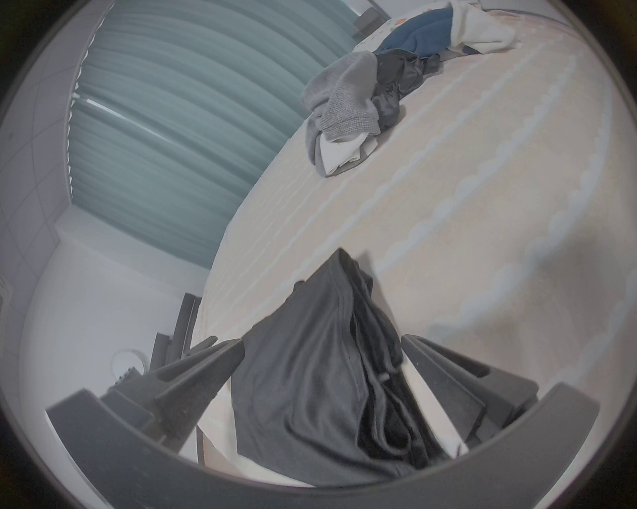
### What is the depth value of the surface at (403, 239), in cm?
~14.6 centimeters

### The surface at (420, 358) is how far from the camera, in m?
~0.068 meters

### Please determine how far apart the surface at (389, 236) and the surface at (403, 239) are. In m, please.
~0.017 meters

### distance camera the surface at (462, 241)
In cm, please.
~10.5 centimeters

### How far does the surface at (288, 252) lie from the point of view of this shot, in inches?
~12.0 inches

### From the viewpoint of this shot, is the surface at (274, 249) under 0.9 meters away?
Yes

